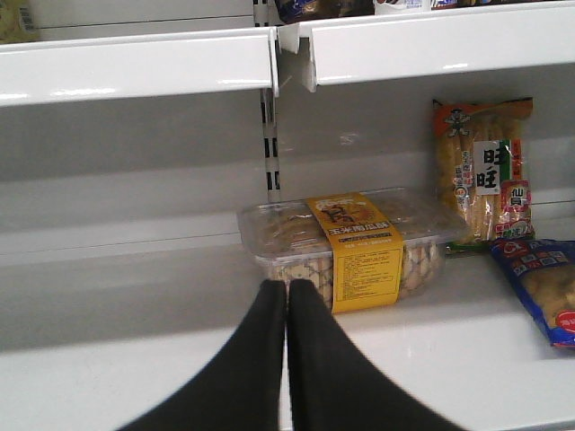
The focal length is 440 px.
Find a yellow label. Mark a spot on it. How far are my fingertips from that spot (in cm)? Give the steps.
Where the fingertips would meet: pixel (288, 313), depth ≈ 12.0 cm
Yellow label: pixel (355, 243), depth ≈ 44.9 cm
Forward = object depth − fingertip depth = 44.9 − 12.0 = 32.9 cm
Right of the fingertips ≈ 6.8 cm
Down from the fingertips ≈ 1.2 cm
Straight-line distance = √(forward² + right² + down²) = √(32.9² + 6.8² + 1.2²) = 33.6 cm
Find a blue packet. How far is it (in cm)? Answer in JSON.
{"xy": [544, 287], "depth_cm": 46.7}
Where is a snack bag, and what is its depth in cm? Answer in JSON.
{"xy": [481, 165], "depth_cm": 58.9}
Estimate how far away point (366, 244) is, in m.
0.447
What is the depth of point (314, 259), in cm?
45.4
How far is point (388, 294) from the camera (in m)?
0.481
